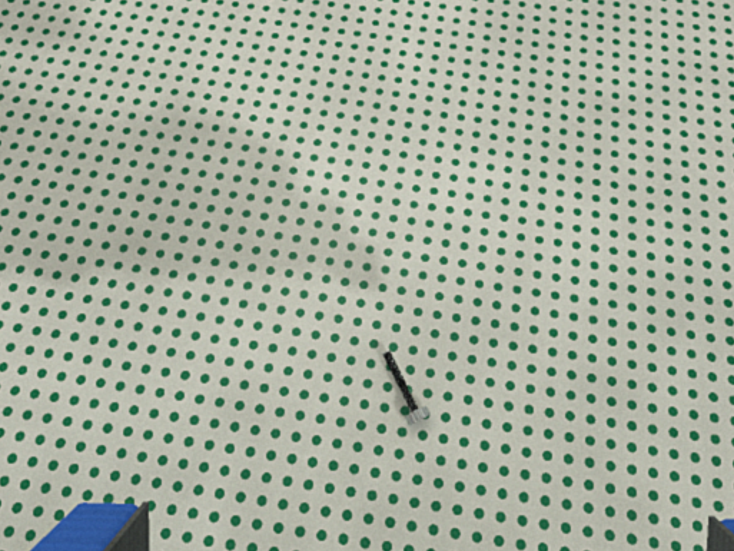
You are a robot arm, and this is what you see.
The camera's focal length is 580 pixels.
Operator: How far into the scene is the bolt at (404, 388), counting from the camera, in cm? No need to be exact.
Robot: 23 cm.
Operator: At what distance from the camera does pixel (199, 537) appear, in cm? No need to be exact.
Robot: 22 cm.
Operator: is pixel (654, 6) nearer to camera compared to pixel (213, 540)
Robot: No.
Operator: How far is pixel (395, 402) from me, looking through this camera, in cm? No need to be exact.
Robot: 23 cm.
